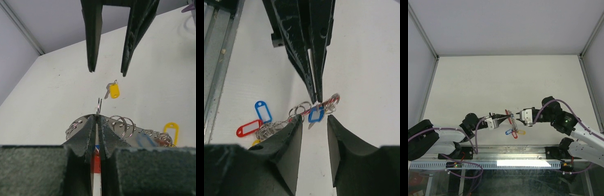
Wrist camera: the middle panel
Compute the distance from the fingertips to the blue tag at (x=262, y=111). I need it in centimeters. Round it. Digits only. 19
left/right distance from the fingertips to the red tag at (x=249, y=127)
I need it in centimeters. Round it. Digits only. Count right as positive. -12
